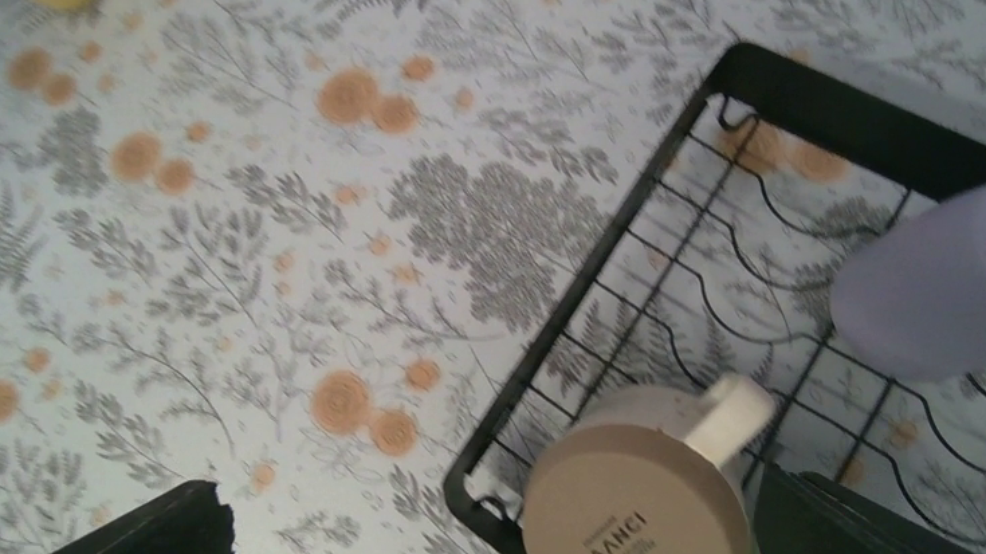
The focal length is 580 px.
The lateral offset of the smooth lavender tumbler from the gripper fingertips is 172 mm right.
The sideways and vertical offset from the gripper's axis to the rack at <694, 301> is 112 mm right and 74 mm down.
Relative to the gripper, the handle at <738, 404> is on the right.
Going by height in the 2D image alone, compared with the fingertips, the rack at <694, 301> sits higher.
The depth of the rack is 345 mm.
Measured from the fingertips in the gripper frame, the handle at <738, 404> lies 91 mm right, 60 mm down and 118 mm forward.
